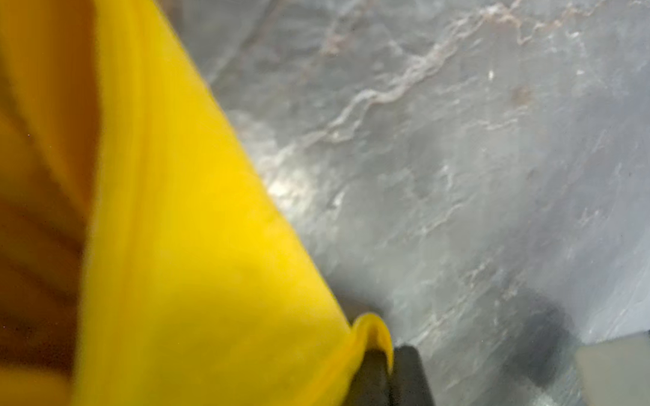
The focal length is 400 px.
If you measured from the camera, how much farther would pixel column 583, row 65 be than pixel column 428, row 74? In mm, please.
about 30 millimeters
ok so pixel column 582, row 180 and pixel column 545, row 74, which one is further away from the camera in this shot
pixel column 582, row 180
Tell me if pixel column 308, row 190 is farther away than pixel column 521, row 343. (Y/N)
N
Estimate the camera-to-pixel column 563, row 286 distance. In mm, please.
about 166 millimeters
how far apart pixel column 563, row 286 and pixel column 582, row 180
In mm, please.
about 52 millimeters
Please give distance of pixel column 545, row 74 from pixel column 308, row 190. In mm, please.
about 70 millimeters
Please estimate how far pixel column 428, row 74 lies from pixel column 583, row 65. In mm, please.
about 63 millimeters
